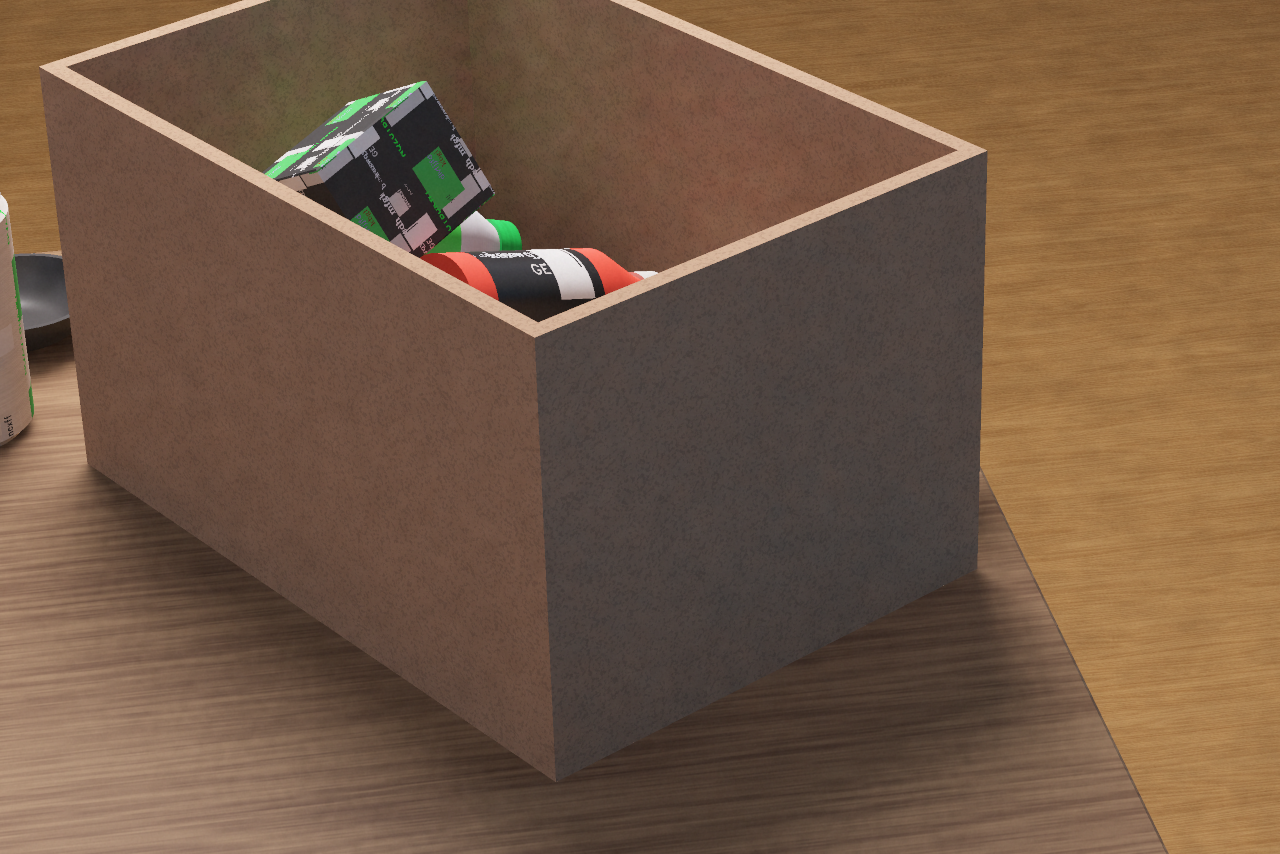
Input: Is point x=1221, y=241 farther from the camera than the box near x=390, y=168, or is it the other way around? Answer in a sentence.
Output: That's point x=1221, y=241.
Input: Is point x=1266, y=399 farther from the camera than point x=873, y=397, or is it the other way around? Answer in a sentence.
Output: That's point x=1266, y=399.
Input: Is point x=656, y=562 farther from the camera than point x=567, y=14, or is it the other way around? Answer in a sentence.
Output: That's point x=567, y=14.
Input: Quick one: depth of point x=641, y=635? Tell me briefly.
Output: Around 1.51m.
Input: how far away is point x=253, y=558 from the camera in this shot
Tell me briefly.
Output: 1.66m, roughly.
Input: Distance between the box near x=390, y=168 and point x=873, y=397 please
Answer in a sentence.
Output: It comes to 0.24m.
Input: What distance is there between point x=1266, y=399 and point x=1221, y=241? Tell me briefly.
Output: Around 0.35m, point to point.
